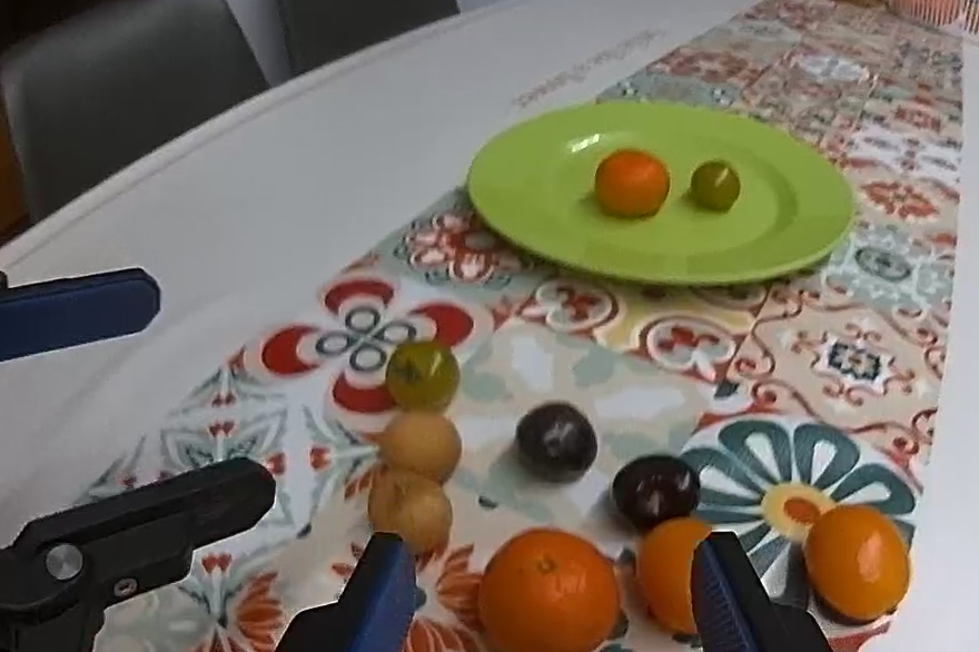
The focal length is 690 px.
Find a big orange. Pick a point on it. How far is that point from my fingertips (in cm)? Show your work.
Where the fingertips would meet: at (559, 551), depth ≈ 12.9 cm
Big orange: at (550, 595), depth ≈ 17.4 cm
Forward = object depth − fingertip depth = 17.4 − 12.9 = 4.5 cm
Right of the fingertips ≈ -0.2 cm
Down from the fingertips ≈ 2.5 cm
Straight-line distance = √(forward² + right² + down²) = √(4.5² + (-0.2)² + 2.5²) = 5.2 cm
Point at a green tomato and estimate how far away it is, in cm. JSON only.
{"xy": [424, 374], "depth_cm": 25.2}
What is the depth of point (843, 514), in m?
0.196
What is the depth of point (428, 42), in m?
0.670
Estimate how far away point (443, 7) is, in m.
1.186
